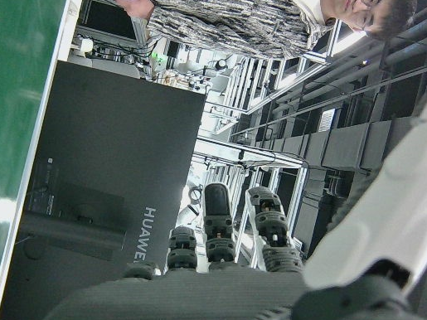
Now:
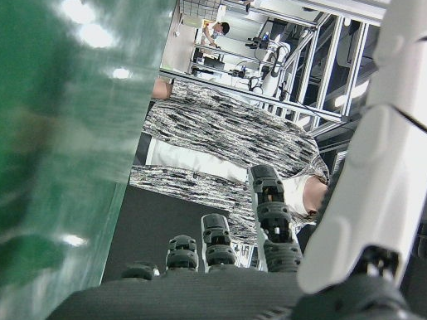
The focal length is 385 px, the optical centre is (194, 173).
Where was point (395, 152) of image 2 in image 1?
moved
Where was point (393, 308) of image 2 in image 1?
on the gripper
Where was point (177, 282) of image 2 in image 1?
on the gripper
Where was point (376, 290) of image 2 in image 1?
on the gripper
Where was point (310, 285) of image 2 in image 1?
on the gripper
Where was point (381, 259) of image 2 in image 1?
on the gripper
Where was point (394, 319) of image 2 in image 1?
on the gripper
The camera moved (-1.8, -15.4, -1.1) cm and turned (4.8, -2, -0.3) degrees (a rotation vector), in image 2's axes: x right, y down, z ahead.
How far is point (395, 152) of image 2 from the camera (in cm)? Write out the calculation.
In image 1: it moved, so can't triangulate
Estimated depth ≈ 6.7 cm
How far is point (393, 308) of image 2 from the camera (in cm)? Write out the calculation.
In image 1: it moves with the camera, so can't triangulate
Estimated depth ≈ 6.2 cm
